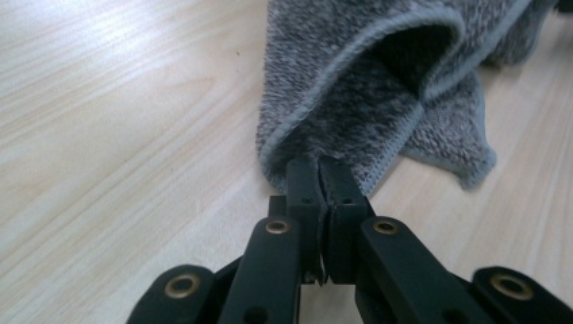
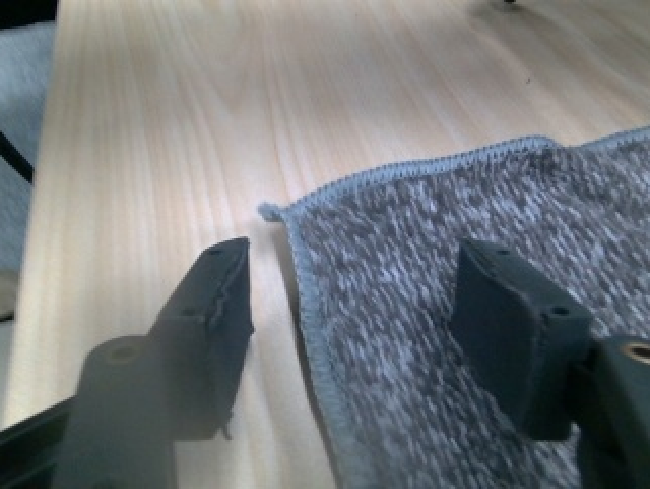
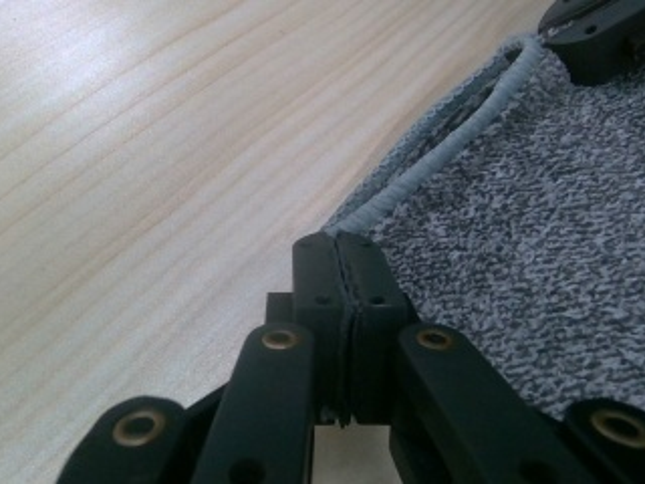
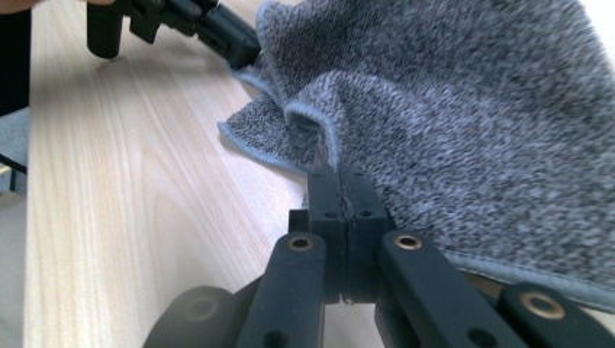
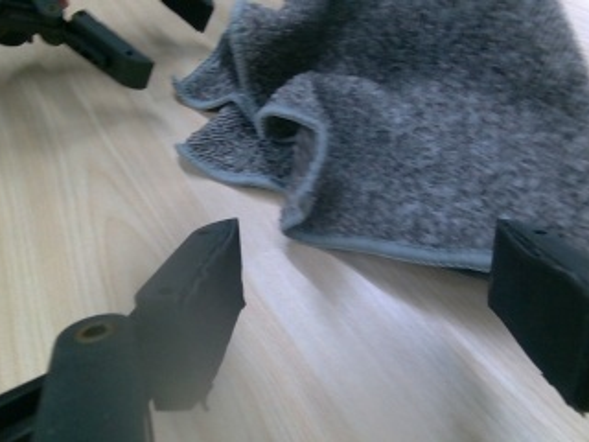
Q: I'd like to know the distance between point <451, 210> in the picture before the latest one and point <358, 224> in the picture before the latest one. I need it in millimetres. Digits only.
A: 37
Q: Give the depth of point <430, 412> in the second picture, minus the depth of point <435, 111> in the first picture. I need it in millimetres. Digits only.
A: -36
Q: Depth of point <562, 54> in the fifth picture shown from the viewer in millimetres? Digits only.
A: 125
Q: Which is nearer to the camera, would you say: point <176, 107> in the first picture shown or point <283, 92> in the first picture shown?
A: point <283, 92> in the first picture shown
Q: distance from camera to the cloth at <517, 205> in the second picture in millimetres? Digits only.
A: 127
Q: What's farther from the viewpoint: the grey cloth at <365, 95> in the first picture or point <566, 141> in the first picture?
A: point <566, 141> in the first picture
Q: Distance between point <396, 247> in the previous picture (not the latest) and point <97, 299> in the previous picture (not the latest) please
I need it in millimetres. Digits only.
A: 140
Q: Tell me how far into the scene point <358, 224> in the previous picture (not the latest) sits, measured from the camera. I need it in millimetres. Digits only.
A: 79
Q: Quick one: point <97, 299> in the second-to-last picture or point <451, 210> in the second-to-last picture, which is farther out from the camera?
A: point <97, 299> in the second-to-last picture
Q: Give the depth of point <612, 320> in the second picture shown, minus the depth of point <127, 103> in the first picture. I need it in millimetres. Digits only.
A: -36
